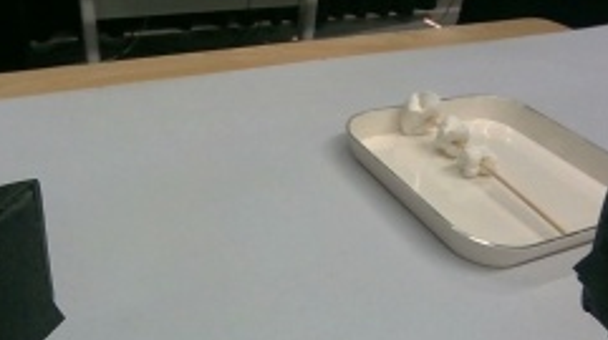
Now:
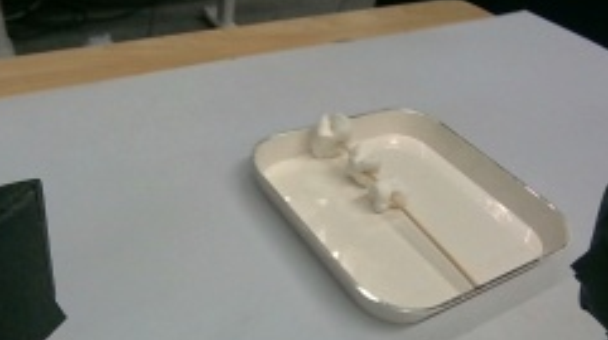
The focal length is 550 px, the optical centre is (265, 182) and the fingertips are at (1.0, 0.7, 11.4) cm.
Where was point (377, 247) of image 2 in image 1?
[468, 206]
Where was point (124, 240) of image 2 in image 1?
[229, 192]
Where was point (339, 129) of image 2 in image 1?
[428, 105]
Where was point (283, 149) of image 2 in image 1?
[376, 126]
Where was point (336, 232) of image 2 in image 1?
[429, 192]
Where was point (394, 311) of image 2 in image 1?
[489, 249]
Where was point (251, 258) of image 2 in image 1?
[348, 209]
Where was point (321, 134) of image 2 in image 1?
[411, 109]
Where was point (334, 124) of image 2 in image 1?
[423, 101]
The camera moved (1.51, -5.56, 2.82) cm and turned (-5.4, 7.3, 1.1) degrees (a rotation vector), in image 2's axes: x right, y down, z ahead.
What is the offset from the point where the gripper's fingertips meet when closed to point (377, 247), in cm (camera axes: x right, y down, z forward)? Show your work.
Same point in image 1: (468, 206)
Lens distortion: small
Corrected for the turn = (468, 206) rotated by (5.4, -7.3, -1.1) degrees = (392, 151)
Shift in y = 151 - 247 = -96 px
Pixels from centre = 151 - 182 = -31 px
Depth = (focal length × move down - pixels from centre × move ahead) / shift = (550 × (-5.56) - (-31) × 2.82) / (-96) = (-3058 - (-87.42)) / (-96) = -2970.58 / (-96) = 30.9 cm
Right of the camera = (x - centre x) × depth / focal length = (377 - 265) × 30.9 / 550 = 6.3 cm
Down from the camera = (y - centre y) × depth / focal length = (247 - 182) × 30.9 / 550 = 3.7 cm
From the fingertips = (right, down, depth) - fingertips = (6.3, 3.7, 30.9) - (1.0, 0.7, 11.4) = (5.3, 3.0, 19.5) cm
Is that point where the fingertips would close? no
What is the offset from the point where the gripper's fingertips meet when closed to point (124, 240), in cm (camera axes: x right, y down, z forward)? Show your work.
Same point in image 1: (229, 192)
Lens distortion: small
Corrected for the turn = (229, 192) rotated by (5.4, -7.3, -1.1) degrees = (157, 141)
Shift in y = 141 - 240 = -99 px
Pixels from centre = 141 - 182 = -41 px
Depth = (focal length × move down - pixels from centre × move ahead) / shift = (550 × (-5.56) - (-41) × 2.82) / (-99) = (-3058 - (-115.62)) / (-99) = -2942.38 / (-99) = 29.7 cm
Right of the camera = (x - centre x) × depth / focal length = (124 - 265) × 29.7 / 550 = -7.6 cm
Down from the camera = (y - centre y) × depth / focal length = (240 - 182) × 29.7 / 550 = 3.1 cm
From the fingertips = (right, down, depth) - fingertips = (-7.6, 3.1, 29.7) - (1.0, 0.7, 11.4) = (-8.6, 2.4, 18.3) cm
Is that point where the fingertips would close? no
